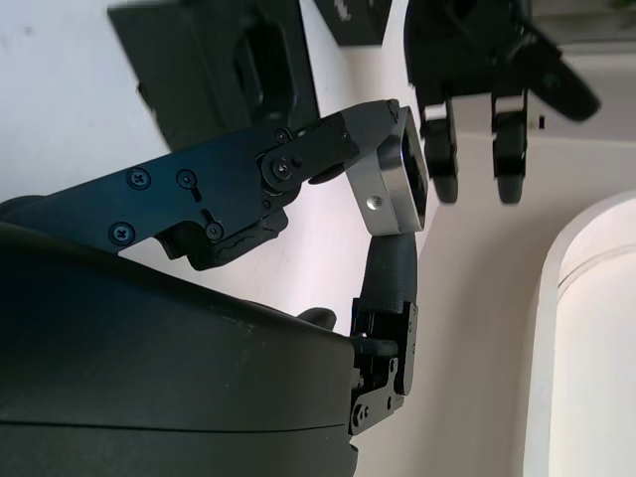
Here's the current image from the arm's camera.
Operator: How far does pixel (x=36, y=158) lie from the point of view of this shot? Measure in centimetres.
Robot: 12.7 centimetres
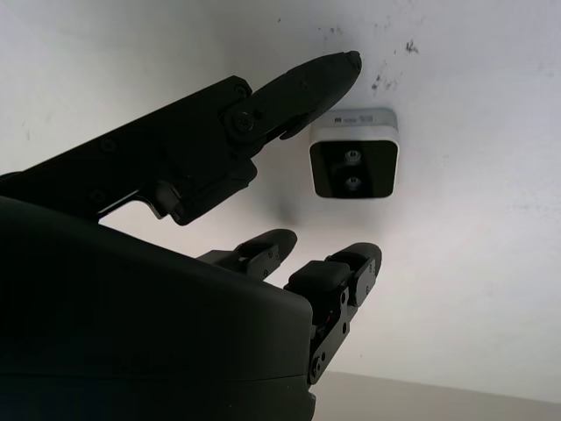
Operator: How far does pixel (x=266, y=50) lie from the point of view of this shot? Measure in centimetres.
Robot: 13.7 centimetres
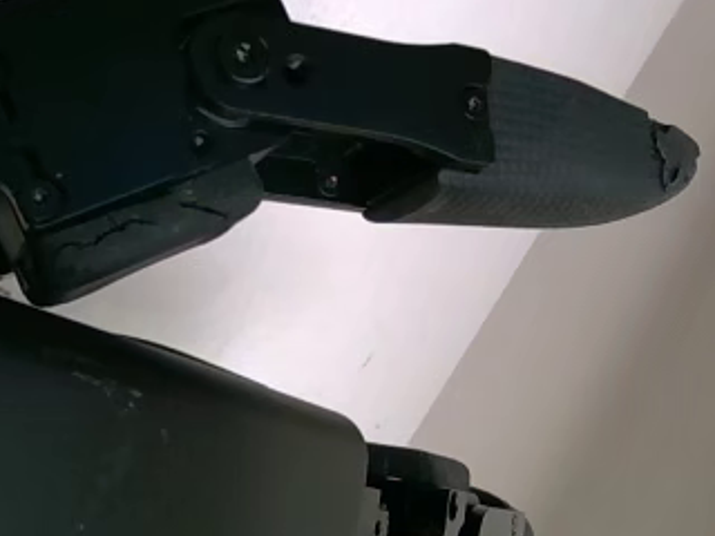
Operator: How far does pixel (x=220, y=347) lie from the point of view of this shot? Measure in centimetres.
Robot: 27.5 centimetres
